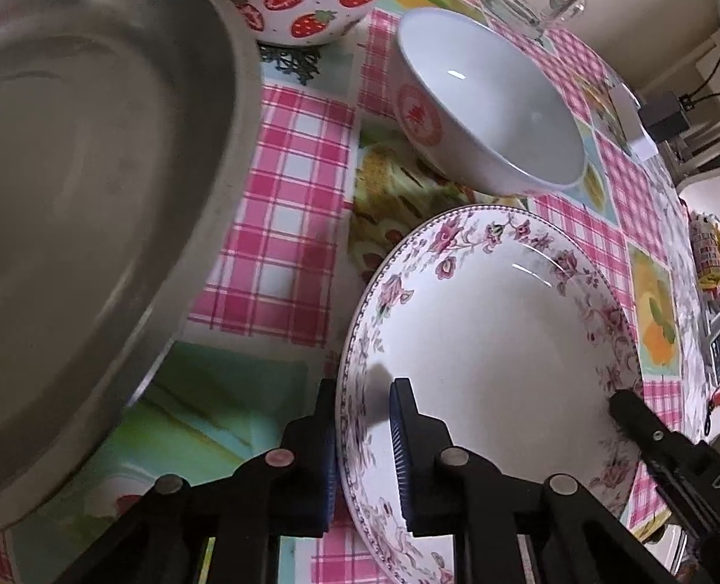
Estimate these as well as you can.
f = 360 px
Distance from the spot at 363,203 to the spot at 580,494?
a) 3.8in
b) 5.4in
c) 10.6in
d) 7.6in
b

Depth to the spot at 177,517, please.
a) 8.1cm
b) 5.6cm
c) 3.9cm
b

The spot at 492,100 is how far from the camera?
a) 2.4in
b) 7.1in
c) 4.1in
b

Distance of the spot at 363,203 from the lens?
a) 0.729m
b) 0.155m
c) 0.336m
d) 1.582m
b

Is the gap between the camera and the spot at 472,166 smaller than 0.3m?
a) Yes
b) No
a

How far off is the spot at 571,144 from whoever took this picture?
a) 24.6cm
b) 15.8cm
b

